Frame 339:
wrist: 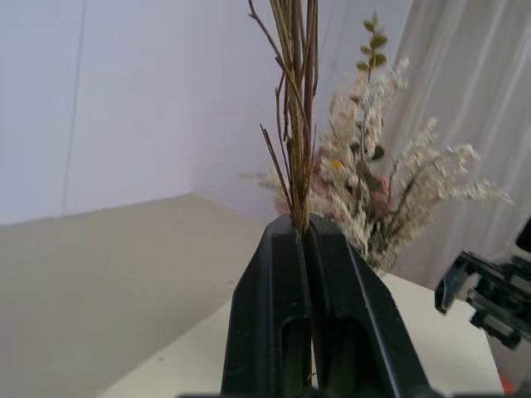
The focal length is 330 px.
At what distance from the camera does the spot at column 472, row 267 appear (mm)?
Approximately 259 mm.

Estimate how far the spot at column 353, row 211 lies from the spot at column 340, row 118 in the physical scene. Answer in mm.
Approximately 61 mm.

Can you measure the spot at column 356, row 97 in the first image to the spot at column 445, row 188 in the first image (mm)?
Approximately 87 mm.

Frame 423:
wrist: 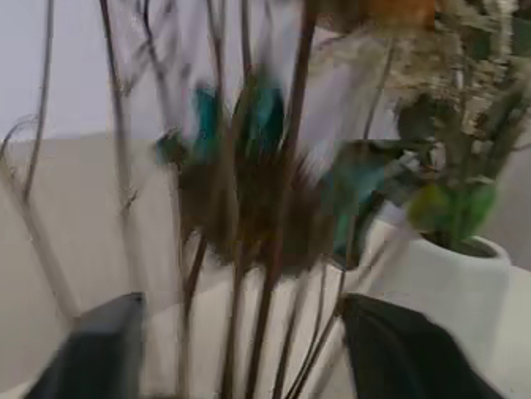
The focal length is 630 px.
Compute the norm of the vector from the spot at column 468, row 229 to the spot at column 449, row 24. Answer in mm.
Approximately 80 mm.

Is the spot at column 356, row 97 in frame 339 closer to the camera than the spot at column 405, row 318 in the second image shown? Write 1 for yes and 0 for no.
0

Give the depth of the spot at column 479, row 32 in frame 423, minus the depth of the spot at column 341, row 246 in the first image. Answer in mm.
114 mm.

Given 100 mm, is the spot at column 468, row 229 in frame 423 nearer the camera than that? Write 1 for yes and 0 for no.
0

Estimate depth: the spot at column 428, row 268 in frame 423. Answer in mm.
Approximately 237 mm.

